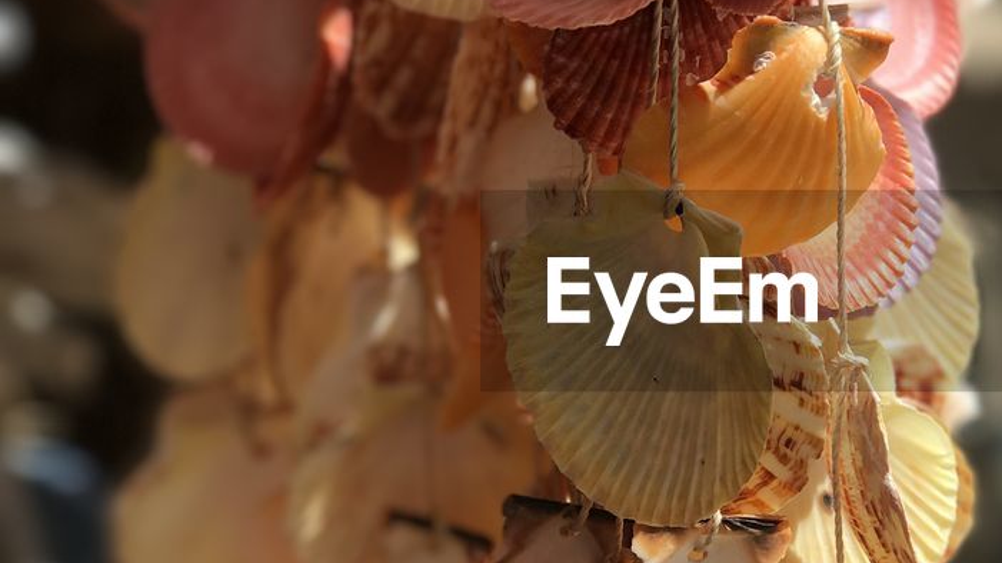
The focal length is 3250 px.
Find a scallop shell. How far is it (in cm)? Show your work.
Pixel: (645, 383)
Opposite edges: (596, 190), (688, 523)
Size in the image = sqrt((688 - 596)^2 + (523 - 190)^2) = 345 px
Actual size: about 5.8 cm
Depth = focal length * actual size / size in the image = 3250 * 5.8 / 345 = 54.6 cm
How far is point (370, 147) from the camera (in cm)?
65.8
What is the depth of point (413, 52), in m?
0.636
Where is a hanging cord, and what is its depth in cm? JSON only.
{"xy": [842, 292], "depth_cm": 55.3}
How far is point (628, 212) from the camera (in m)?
0.552
